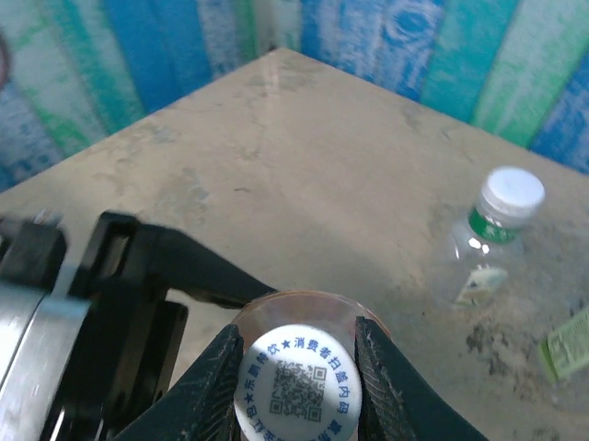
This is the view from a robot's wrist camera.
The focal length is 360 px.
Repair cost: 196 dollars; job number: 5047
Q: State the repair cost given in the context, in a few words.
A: 196 dollars
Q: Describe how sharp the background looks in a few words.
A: Blurry and out of focus
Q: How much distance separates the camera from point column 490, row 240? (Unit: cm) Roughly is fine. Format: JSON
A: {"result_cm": 29}
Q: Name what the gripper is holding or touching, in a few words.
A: A bottle with a white cap
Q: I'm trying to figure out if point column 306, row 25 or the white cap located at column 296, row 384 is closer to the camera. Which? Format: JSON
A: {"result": "white cap located at column 296, row 384"}
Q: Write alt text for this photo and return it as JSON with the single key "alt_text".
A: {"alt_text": "A black robot gripper around a white-capped bottle above a beige surface, with another bottle nearby and blue and green patterned panels behind."}
